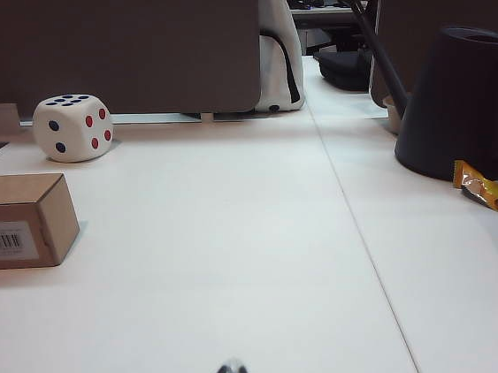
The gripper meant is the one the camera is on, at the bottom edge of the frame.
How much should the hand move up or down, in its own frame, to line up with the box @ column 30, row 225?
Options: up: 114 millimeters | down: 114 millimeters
down: 114 millimeters

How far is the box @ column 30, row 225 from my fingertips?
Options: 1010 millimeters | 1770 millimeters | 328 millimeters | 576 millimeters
328 millimeters

